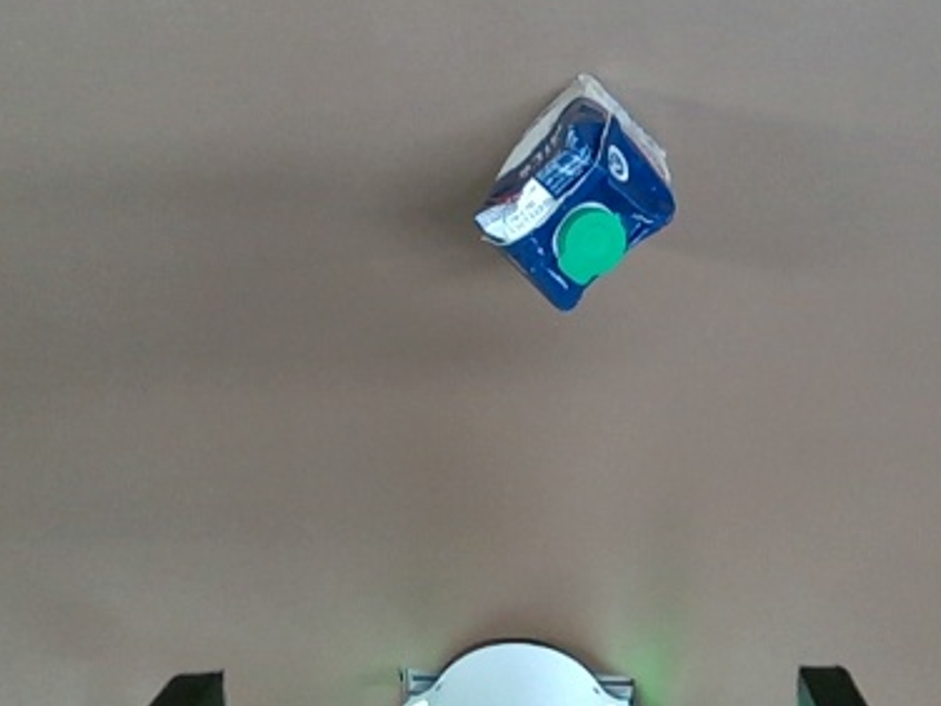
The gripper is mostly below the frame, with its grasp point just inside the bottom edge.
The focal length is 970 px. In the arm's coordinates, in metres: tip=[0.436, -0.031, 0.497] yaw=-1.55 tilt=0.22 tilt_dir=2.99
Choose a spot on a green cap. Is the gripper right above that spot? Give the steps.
Green cap: at (589, 241)
Where the gripper would land: (570, 247)
Gap right in the picture ≈ 0.008 m
Gap up in the picture ≈ 0.003 m
Picture right, in the arm's axes = (cos(yaw), sin(yaw)) = (cos(-1.55), sin(-1.55)) = (0.021, -1.000)
Picture up, in the arm's axes = (-sin(yaw), cos(yaw)) = (1.000, 0.021)
Move = gap right * picture right + gap up * picture up = 0.008 * (0.021, -1.000) + 0.003 * (1.000, 0.021) = (0.003, -0.008) m
Goal = tip + move = (0.436, -0.031) + (0.003, -0.008) = (0.439, -0.039) m
Length of the move = sqrt(0.003^2 + (-0.008)^2) = 0.009 m
Lined up (within 0.02 m)? 0.009 < 0.02, so yes
